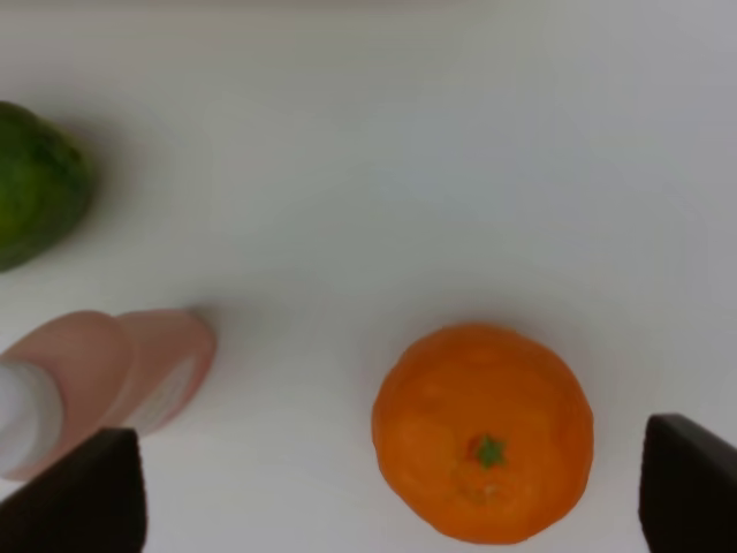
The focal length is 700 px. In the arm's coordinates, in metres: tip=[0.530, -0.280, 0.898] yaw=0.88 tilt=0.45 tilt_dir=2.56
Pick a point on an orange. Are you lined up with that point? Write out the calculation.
Orange: at (481, 425)
Where the gripper would land: (384, 380)
Error right in the image ≈ 0.031 m
Error up in the image ≈ -0.012 m
Image right, in the arm's axes = (cos(yaw), sin(yaw)) = (cos(0.88), sin(0.88)) = (0.637, 0.771)
Image up, in the arm's axes = (-sin(yaw), cos(yaw)) = (-0.771, 0.637)
Move = error right × image right + error up × image up = 0.031 × (0.637, 0.771) + (-0.012) × (-0.771, 0.637) = (0.029, 0.016) m
New position = tip + move = (0.530, -0.280) + (0.029, 0.016) = (0.559, -0.264) m
Distance to move = √(0.029² + 0.016²) = 0.033 m
Lined up (within 0.02 m)? 0.033 ≥ 0.02, so no
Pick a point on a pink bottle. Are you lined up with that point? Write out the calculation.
Pink bottle: at (90, 371)
Where the gripper would land: (384, 380)
Error right in the image ≈ -0.082 m
Error up in the image ≈ 0.008 m
Image right, in the arm's axes = (cos(yaw), sin(yaw)) = (cos(0.88), sin(0.88)) = (0.637, 0.771)
Image up, in the arm's axes = (-sin(yaw), cos(yaw)) = (-0.771, 0.637)
Move = error right × image right + error up × image up = -0.082 × (0.637, 0.771) + 0.008 × (-0.771, 0.637) = (-0.058, -0.058) m
New position = tip + move = (0.530, -0.280) + (-0.058, -0.058) = (0.472, -0.338) m
Distance to move = √((-0.058)² + (-0.058)²) = 0.082 m
Lined up (within 0.02 m)? 0.082 ≥ 0.02, so no
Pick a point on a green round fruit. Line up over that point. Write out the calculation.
Green round fruit: at (47, 187)
Where the gripper would land: (384, 380)
Error right in the image ≈ -0.116 m
Error up in the image ≈ 0.066 m
Image right, in the arm's axes = (cos(yaw), sin(yaw)) = (cos(0.88), sin(0.88)) = (0.637, 0.771)
Image up, in the arm's axes = (-sin(yaw), cos(yaw)) = (-0.771, 0.637)
Move = error right × image right + error up × image up = -0.116 × (0.637, 0.771) + 0.066 × (-0.771, 0.637) = (-0.125, -0.047) m
New position = tip + move = (0.530, -0.280) + (-0.125, -0.047) = (0.405, -0.327) m
Distance to move = √((-0.125)² + (-0.047)²) = 0.134 m
Lined up before moving (within 0.02 m)? 0.134 ≥ 0.02, so no
